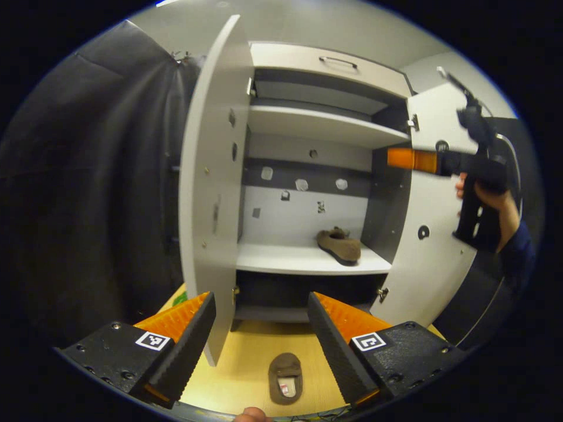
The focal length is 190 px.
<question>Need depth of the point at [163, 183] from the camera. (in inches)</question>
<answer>28.1 inches</answer>
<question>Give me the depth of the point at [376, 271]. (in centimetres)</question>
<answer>46.3 centimetres</answer>
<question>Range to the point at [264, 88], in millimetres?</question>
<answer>484 millimetres</answer>
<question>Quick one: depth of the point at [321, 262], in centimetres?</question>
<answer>52.3 centimetres</answer>
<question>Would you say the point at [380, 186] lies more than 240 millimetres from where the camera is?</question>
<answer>yes</answer>
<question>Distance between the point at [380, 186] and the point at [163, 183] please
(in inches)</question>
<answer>34.8 inches</answer>
